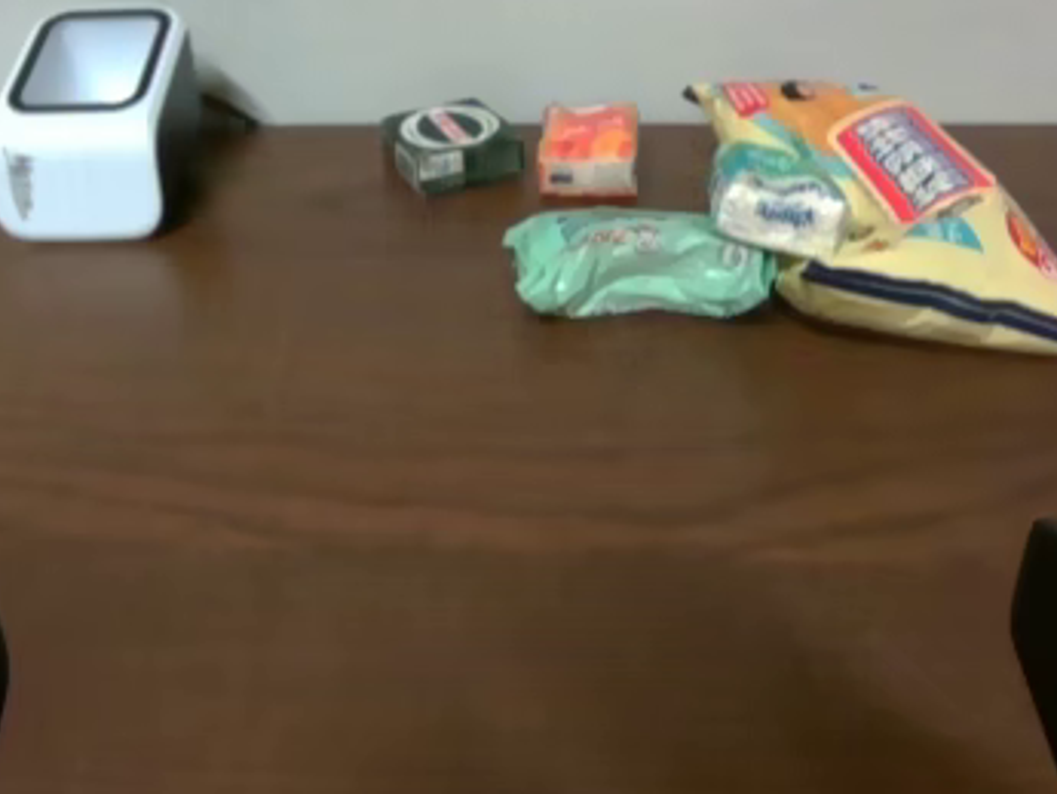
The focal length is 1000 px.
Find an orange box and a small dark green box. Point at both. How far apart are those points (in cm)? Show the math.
Orange box: pixel (589, 145), depth ~ 50.2 cm
Small dark green box: pixel (451, 142), depth ~ 52.4 cm
Gap in the image plane ~ 7.0 cm
Depth gap = 52.4 - 50.2 = 2.2 cm
Distance = sqrt(gap in the image plane**2 + depth gap**2) = sqrt(7.0**2 + 2.2**2) = 7.3 cm
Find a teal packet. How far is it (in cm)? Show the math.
Position in the image: (608, 262)
Edge pixels: (516, 263), (773, 263)
Size in pixels = 773 - 516 = 257 px
Physical size ~ 10.5 cm
Depth = focal length * physical size / size in pixels = 1000 * 10.5 / 257 = 40.9 cm
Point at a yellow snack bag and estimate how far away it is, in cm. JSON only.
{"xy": [942, 268], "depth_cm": 37.4}
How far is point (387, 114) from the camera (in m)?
0.612
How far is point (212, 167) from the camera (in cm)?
57.5
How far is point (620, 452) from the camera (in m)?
0.358
